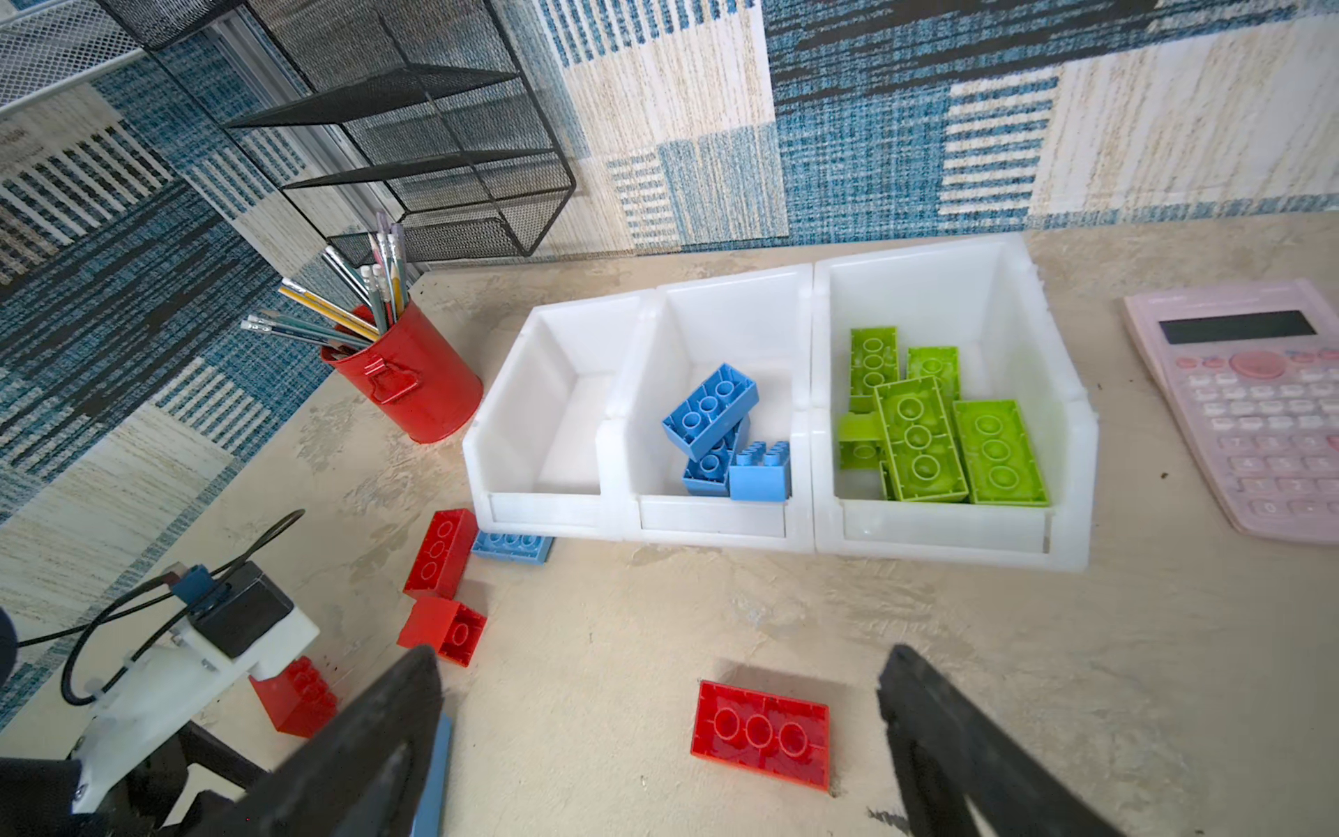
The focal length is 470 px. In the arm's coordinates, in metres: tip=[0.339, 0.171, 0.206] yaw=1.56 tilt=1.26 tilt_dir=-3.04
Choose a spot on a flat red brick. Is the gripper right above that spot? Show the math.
Flat red brick: at (759, 733)
Spot straight below the gripper: (786, 809)
Gap right in the image: about -0.005 m
Gap up in the image: about 0.026 m
Image right, in the arm's axes = (cos(yaw), sin(yaw)) = (cos(1.56), sin(1.56)) = (0.011, 1.000)
Image up, in the arm's axes = (-sin(yaw), cos(yaw)) = (-1.000, 0.011)
Move = gap right * image right + gap up * image up = -0.005 * (0.011, 1.000) + 0.026 * (-1.000, 0.011) = (-0.026, -0.005) m
Goal = tip + move = (0.339, 0.171) + (-0.026, -0.005) = (0.313, 0.166) m
Length of the move = sqrt((-0.026)^2 + (-0.005)^2) = 0.026 m
Lined up (within 0.02 m)? 0.026 >= 0.02, so no
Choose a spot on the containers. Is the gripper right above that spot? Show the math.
Containers: at (724, 290)
Spot straight below the gripper: (786, 809)
Gap right in the image: about 0.019 m, ignoring height (the point only appears left of the landing spot because of the viewpoint)
Gap up in the image: about 0.279 m
Image right, in the arm's axes = (cos(yaw), sin(yaw)) = (cos(1.56), sin(1.56)) = (0.011, 1.000)
Image up, in the arm's axes = (-sin(yaw), cos(yaw)) = (-1.000, 0.011)
Move = gap right * image right + gap up * image up = 0.019 * (0.011, 1.000) + 0.279 * (-1.000, 0.011) = (-0.279, 0.022) m
Goal = tip + move = (0.339, 0.171) + (-0.279, 0.022) = (0.060, 0.193) m
Length of the move = sqrt((-0.279)^2 + 0.022^2) = 0.280 m
Lined up (within 0.02 m)? 0.280 >= 0.02, so no
